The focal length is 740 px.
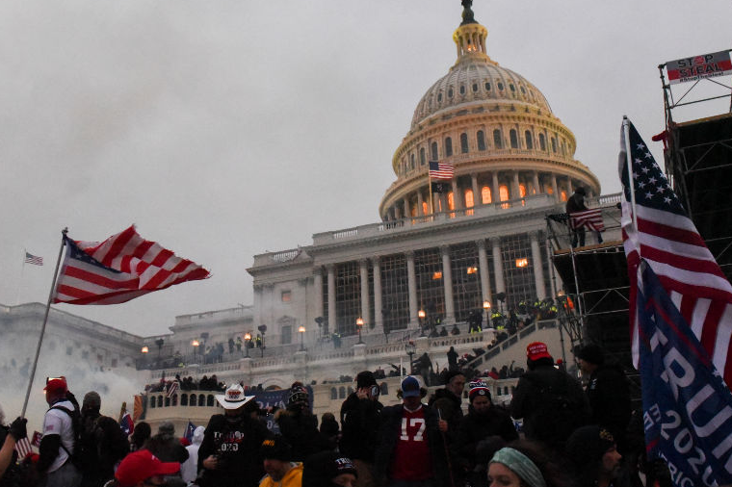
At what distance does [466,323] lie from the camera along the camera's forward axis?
56714 mm

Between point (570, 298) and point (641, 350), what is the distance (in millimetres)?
22025

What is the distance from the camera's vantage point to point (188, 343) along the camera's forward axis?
76974 mm

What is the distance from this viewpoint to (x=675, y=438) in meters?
5.94

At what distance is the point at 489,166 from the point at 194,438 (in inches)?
2789

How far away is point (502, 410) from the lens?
27.4ft

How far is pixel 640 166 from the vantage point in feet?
25.9

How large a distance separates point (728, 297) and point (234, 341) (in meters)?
67.5

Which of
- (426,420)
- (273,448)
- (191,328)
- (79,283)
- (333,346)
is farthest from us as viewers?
(191,328)

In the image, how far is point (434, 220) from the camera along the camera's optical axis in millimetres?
64741

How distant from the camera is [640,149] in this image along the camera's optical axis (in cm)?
803

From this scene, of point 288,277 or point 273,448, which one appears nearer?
point 273,448

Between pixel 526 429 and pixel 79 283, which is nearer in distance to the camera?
pixel 526 429

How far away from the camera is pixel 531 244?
197 ft

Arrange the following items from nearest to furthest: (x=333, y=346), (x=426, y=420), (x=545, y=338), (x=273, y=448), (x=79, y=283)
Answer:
(x=273, y=448) → (x=426, y=420) → (x=79, y=283) → (x=545, y=338) → (x=333, y=346)

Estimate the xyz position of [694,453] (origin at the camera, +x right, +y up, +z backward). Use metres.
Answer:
(2.54, -1.63, -5.81)

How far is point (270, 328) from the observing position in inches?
2647

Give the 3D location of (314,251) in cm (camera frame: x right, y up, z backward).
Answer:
(-466, -75, -6696)

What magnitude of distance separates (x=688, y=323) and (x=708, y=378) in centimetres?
102

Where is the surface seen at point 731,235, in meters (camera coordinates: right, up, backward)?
(12.07, 0.27, -24.87)

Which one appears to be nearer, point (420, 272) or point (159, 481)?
point (159, 481)

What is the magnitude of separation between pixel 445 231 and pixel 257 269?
734 inches

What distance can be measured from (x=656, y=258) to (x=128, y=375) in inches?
2631
